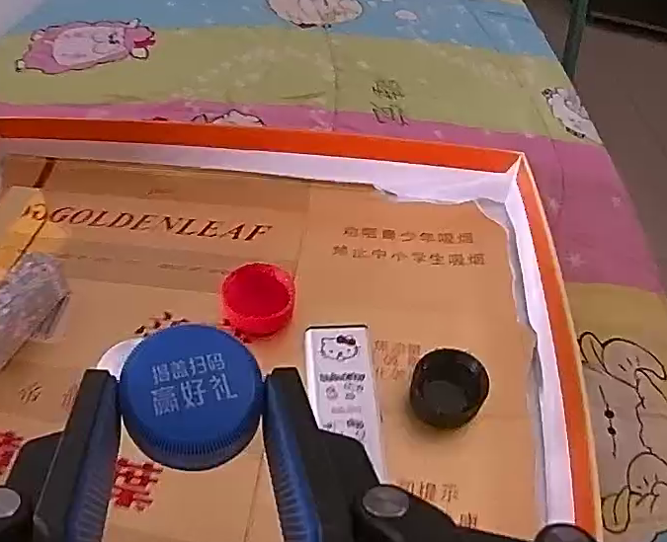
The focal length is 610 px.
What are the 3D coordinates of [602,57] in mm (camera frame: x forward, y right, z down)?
(1716, 887, -641)

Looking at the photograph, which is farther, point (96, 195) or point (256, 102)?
point (256, 102)

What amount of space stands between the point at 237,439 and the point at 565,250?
0.793 ft

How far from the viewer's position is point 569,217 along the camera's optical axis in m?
0.322

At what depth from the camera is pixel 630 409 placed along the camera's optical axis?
0.237 m

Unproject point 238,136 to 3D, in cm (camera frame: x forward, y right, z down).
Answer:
(30.4, -4.8, -6.9)

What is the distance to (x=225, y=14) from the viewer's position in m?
0.491

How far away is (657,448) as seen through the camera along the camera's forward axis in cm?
22.3

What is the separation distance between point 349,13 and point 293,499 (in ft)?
1.600

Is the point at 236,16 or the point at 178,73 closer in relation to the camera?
the point at 178,73

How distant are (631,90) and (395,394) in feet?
5.582

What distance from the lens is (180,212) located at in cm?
29.8

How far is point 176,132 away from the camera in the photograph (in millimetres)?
304

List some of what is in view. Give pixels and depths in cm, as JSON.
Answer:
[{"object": "red cap", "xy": [258, 296], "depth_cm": 25.4}, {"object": "blue cap", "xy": [192, 395], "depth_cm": 11.4}, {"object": "black cap", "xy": [446, 387], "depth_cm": 23.1}]

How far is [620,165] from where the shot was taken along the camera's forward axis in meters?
1.300

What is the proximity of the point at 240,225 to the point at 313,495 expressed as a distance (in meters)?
0.221

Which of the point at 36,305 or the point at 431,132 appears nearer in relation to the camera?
the point at 36,305

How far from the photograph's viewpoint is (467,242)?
0.967ft
